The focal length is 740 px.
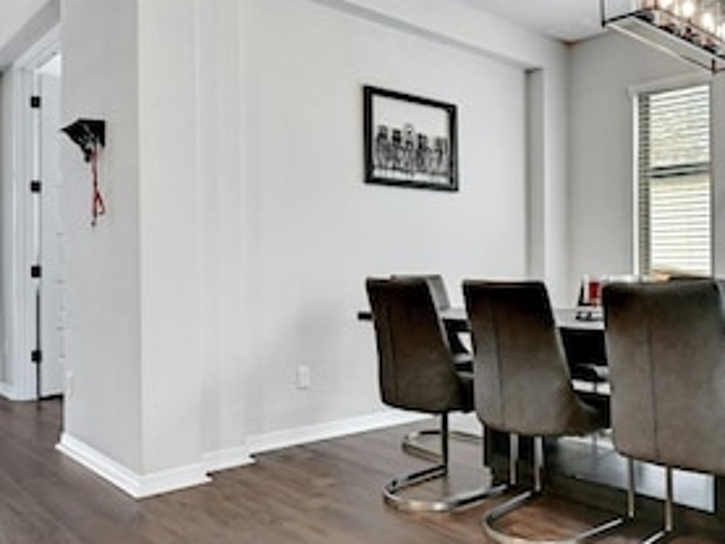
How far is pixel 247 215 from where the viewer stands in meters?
4.23

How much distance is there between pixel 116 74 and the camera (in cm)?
379

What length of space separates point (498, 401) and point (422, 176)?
2.51 m

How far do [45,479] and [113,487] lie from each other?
41 centimetres

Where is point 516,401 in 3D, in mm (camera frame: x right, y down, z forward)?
(605, 495, 2771)

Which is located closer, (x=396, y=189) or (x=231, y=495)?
(x=231, y=495)

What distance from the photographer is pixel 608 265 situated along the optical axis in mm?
5456

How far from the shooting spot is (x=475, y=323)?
2.87 meters

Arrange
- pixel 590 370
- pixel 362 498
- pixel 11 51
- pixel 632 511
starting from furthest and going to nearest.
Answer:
pixel 11 51
pixel 590 370
pixel 362 498
pixel 632 511

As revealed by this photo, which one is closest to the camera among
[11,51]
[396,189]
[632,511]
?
[632,511]

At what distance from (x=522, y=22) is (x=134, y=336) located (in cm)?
355

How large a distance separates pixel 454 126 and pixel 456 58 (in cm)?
50

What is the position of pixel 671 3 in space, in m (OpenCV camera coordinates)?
(1.28, -1.10, 2.88)

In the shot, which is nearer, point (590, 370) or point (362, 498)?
point (362, 498)

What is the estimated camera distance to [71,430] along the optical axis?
14.3 feet

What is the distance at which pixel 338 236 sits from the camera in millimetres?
4644

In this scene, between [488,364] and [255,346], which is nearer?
[488,364]

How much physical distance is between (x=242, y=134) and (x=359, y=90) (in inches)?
38.2

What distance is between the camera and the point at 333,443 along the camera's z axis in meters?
4.37

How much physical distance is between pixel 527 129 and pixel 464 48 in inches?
36.1

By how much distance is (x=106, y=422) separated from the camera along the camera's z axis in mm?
3920

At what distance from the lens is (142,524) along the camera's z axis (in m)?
3.11

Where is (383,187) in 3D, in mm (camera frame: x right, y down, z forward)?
(172, -556, 4860)
